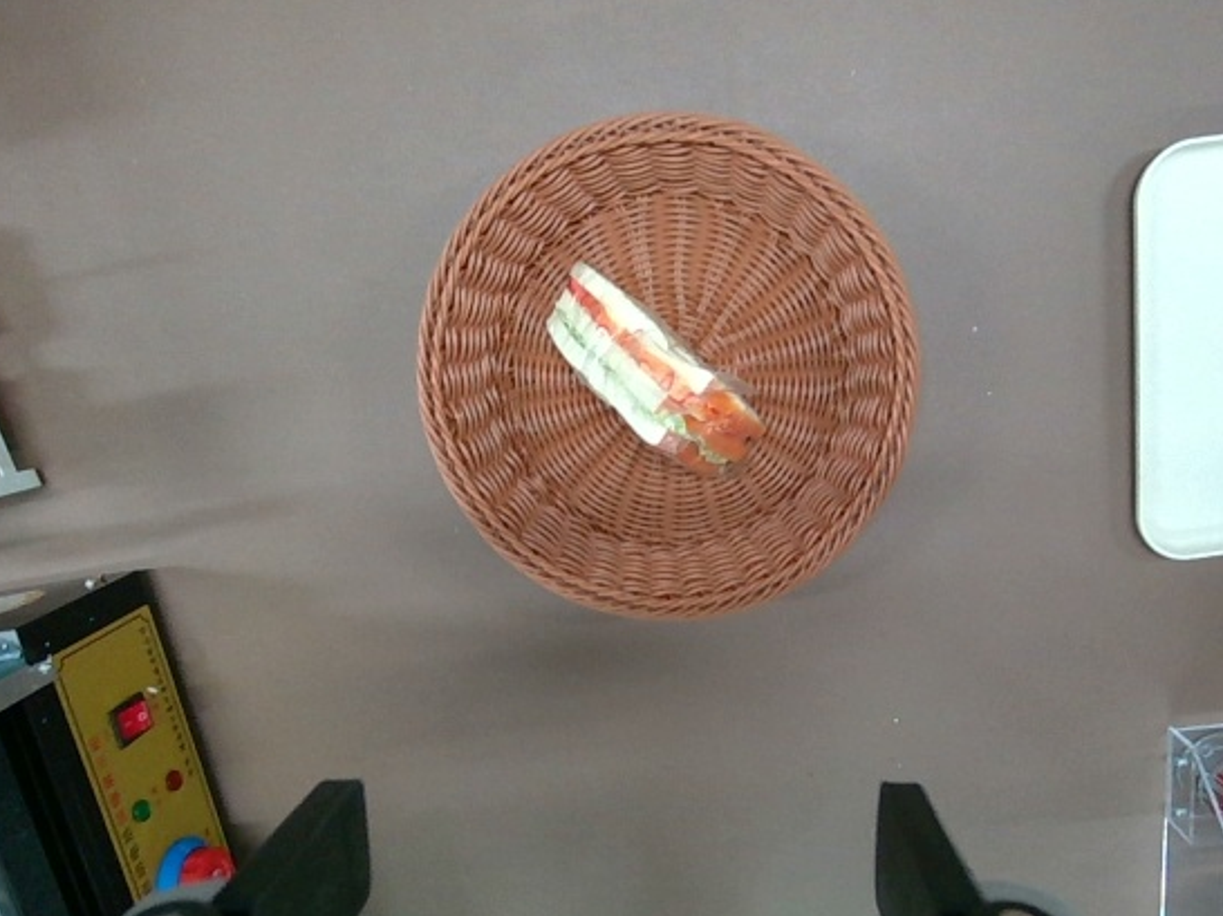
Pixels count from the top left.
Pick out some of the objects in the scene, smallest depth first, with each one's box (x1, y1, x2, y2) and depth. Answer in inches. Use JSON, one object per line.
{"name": "wrapped sandwich", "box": [547, 262, 764, 475], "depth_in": 17.4}
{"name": "brown wicker basket", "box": [419, 114, 918, 618], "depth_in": 21.0}

